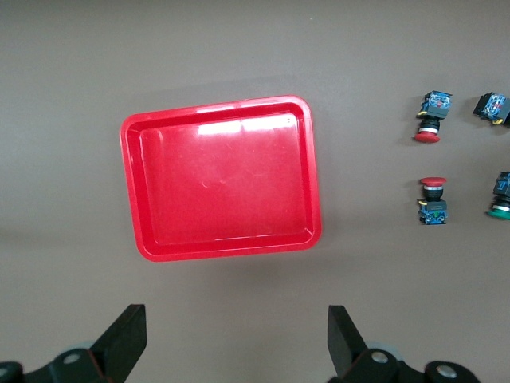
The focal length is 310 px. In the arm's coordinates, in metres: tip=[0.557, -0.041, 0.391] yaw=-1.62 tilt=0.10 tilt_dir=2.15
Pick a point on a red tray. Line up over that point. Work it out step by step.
Red tray: at (221, 175)
Going straight down, the gripper lands at: (269, 197)
Gap right in the picture ≈ -0.085 m
Gap up in the picture ≈ 0.041 m
Picture right, in the arm's axes = (cos(yaw), sin(yaw)) = (cos(-1.62), sin(-1.62)) = (-0.049, -0.999)
Picture up, in the arm's axes = (-sin(yaw), cos(yaw)) = (0.999, -0.049)
Move = gap right × picture right + gap up × picture up = -0.085 × (-0.049, -0.999) + 0.041 × (0.999, -0.049) = (0.045, 0.083) m
Goal = tip + move = (0.557, -0.041) + (0.045, 0.083) = (0.602, 0.042) m
Length of the move = √(0.045² + 0.083²) = 0.094 m
Lined up already (within 0.02 m)? 0.094 ≥ 0.02, so no
